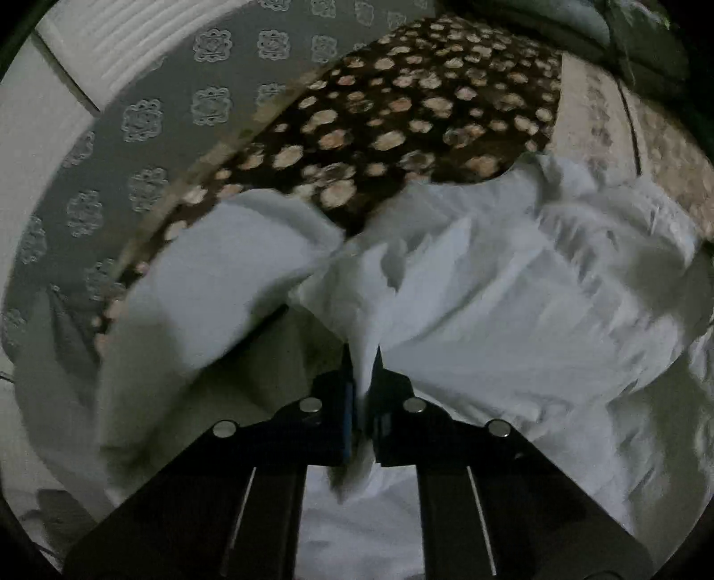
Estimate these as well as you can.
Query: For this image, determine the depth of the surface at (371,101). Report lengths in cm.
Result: around 36.3 cm
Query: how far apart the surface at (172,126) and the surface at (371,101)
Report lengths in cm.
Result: around 35.0 cm
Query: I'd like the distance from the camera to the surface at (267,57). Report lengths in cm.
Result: around 38.1 cm
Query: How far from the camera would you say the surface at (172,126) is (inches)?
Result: around 13.7 in
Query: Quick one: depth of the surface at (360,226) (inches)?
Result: around 11.1 in
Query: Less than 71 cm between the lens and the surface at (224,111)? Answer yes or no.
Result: yes
